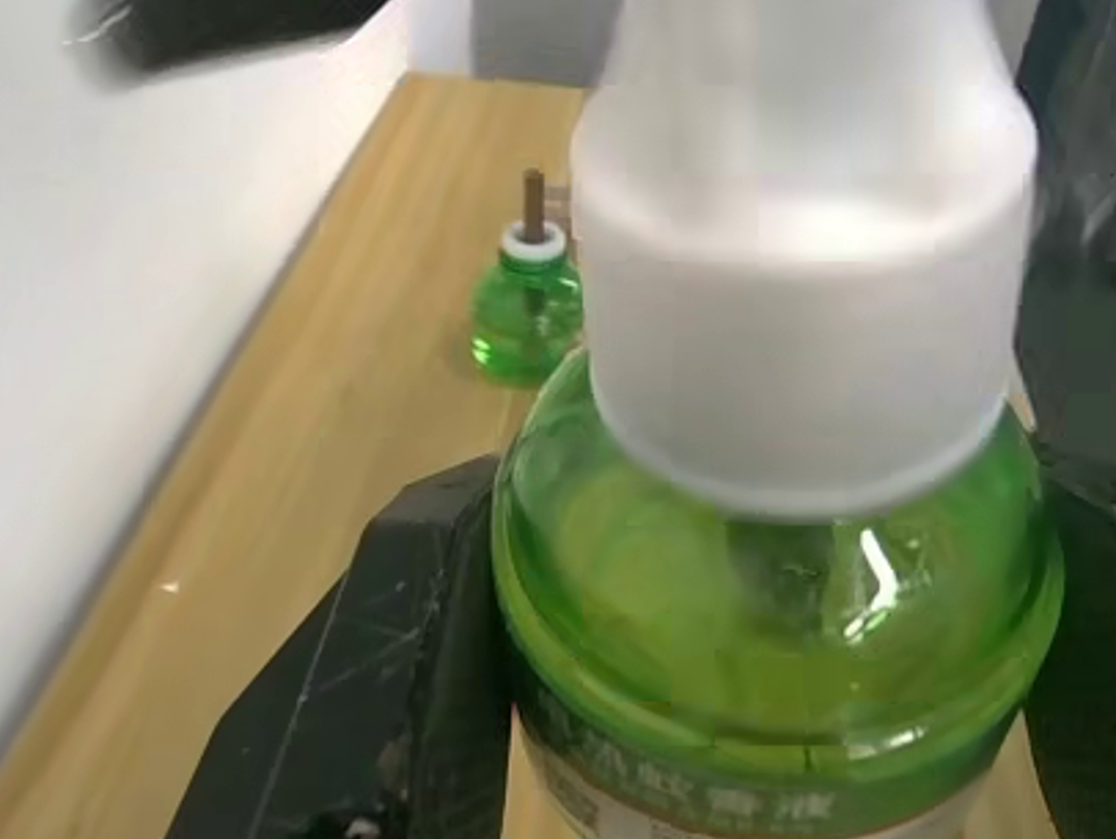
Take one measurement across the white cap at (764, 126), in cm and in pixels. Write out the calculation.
Physical size ≈ 2.4 cm
Edge pixels: (581, 126), (1029, 126)
Apparent size = 1029 - 581 = 448 px
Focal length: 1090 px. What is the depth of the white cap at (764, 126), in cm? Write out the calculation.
Depth = focal length · physical size / apparent size = 1090 · 2.4 / 448 = 5.8 cm
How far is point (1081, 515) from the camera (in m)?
0.075
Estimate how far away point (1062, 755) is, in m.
0.078
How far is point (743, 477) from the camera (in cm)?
6.2
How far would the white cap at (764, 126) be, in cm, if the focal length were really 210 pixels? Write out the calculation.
Depth = focal length · physical size / apparent size = 210 · 2.4 / 448 = 1.1 cm
